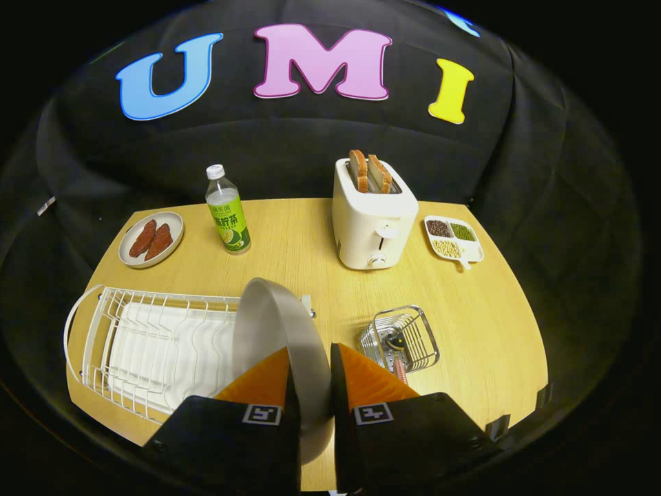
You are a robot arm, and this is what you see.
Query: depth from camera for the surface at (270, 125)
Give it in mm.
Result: about 476 millimetres
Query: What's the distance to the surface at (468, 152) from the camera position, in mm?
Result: about 645 millimetres
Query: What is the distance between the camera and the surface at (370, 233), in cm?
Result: about 35.0 centimetres
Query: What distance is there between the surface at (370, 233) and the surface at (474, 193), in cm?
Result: about 77.2 centimetres
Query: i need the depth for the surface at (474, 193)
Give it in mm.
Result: about 813 millimetres
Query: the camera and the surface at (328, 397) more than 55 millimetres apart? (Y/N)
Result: Y
